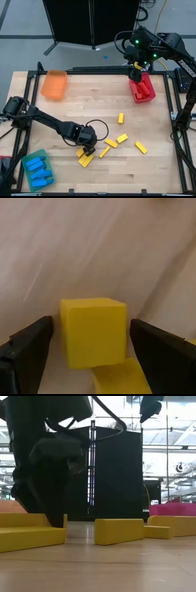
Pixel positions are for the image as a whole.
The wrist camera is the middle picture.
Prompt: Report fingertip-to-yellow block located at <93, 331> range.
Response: 2.9 centimeters

